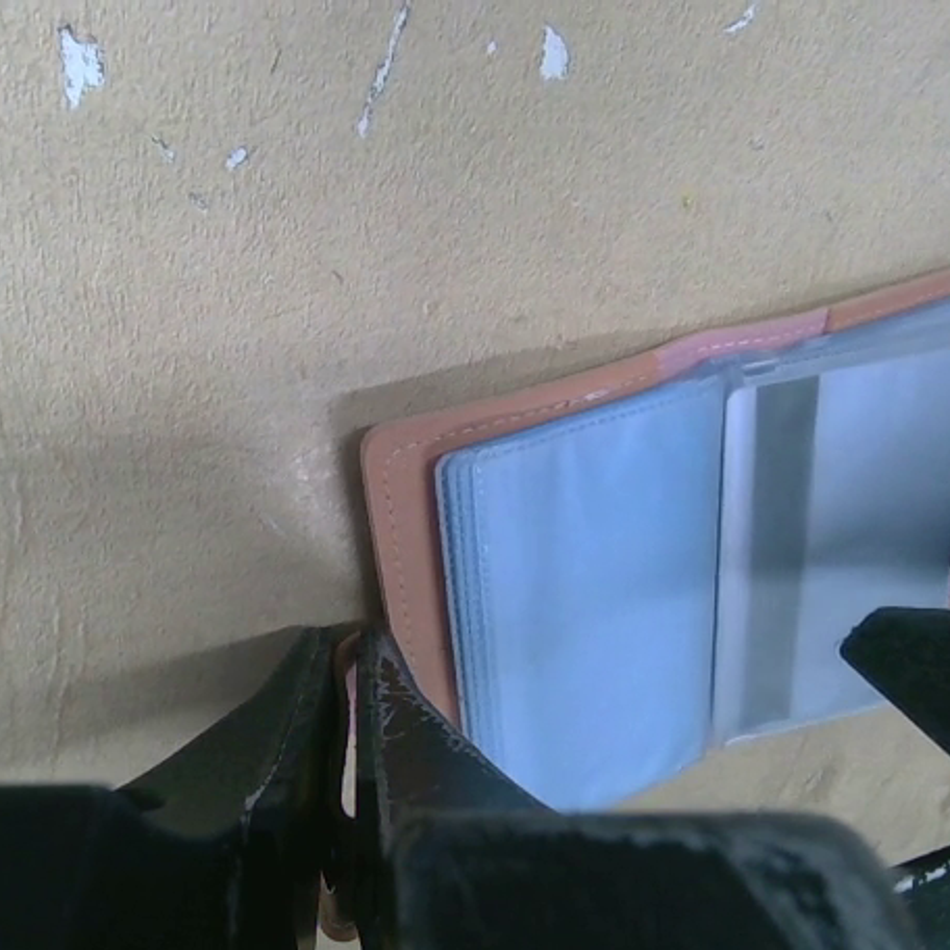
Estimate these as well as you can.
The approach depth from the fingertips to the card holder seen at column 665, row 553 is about 2.0 cm.
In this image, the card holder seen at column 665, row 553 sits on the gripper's right.
